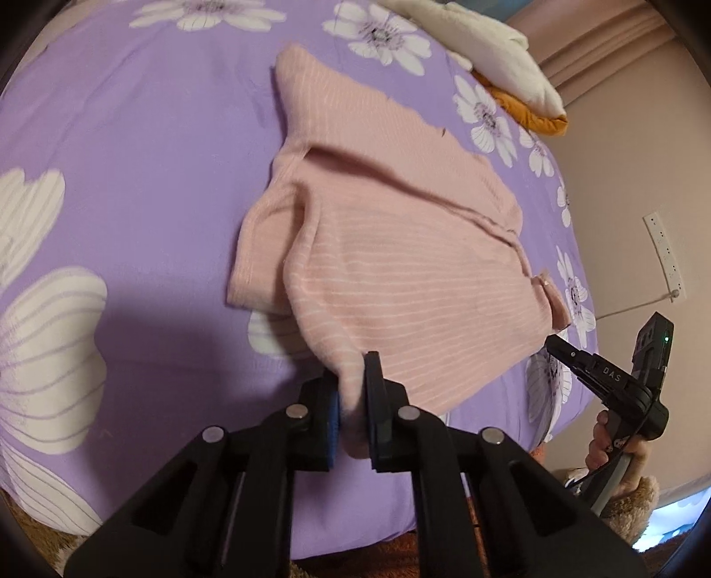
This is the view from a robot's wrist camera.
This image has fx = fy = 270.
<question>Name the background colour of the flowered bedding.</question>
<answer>Purple</answer>
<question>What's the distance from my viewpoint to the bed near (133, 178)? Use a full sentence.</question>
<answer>Looking through the camera, the bed near (133, 178) is about 10.1cm away.</answer>
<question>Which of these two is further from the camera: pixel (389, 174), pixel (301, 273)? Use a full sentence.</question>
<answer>Of pixel (389, 174) and pixel (301, 273), the more distant from the viewpoint is pixel (389, 174).</answer>
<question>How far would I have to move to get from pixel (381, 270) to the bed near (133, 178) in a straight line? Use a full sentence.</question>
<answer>The estimated distance from the bed near (133, 178) to pixel (381, 270) is 14.7cm.</answer>
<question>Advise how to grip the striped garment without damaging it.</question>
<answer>Pinch a folded edge gently and lift slowly so the fabric doesn't stretch or snag.</answer>
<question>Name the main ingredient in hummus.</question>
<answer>Chickpeas</answer>
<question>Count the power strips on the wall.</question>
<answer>One</answer>
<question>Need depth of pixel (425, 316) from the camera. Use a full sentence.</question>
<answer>Along the camera's viewing axis, pixel (425, 316) is 15.0cm out.</answer>
